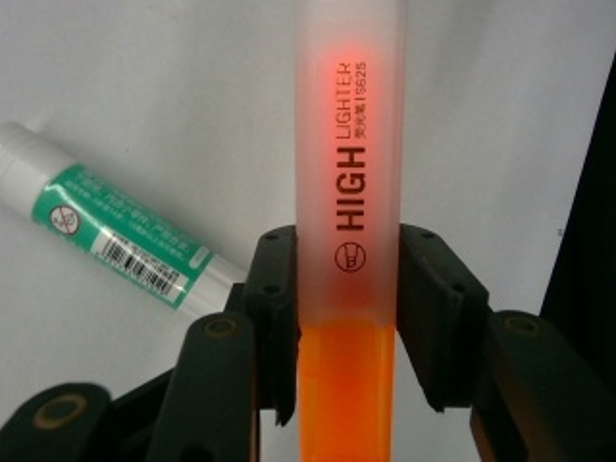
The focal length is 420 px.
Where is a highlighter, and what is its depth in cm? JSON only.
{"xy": [349, 68], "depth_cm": 7.4}
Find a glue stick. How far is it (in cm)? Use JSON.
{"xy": [16, 164], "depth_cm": 13.2}
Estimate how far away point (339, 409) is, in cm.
8.4
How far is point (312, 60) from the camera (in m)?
0.074
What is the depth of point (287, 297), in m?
0.069
